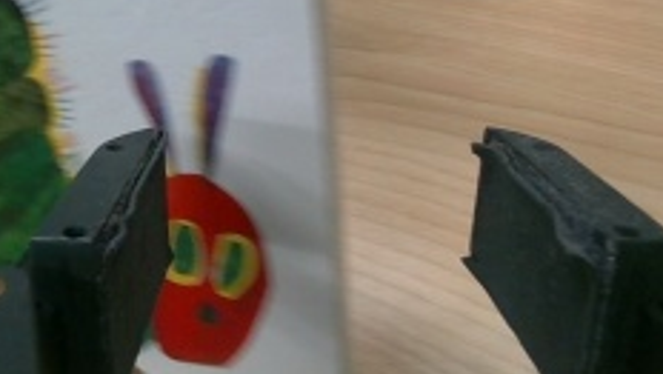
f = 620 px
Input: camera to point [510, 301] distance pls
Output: 3.5 inches
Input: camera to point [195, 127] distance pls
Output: 4.5 inches
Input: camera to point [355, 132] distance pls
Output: 7.5 inches
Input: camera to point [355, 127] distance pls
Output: 7.6 inches
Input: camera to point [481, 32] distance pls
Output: 8.1 inches
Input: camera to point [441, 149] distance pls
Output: 7.1 inches
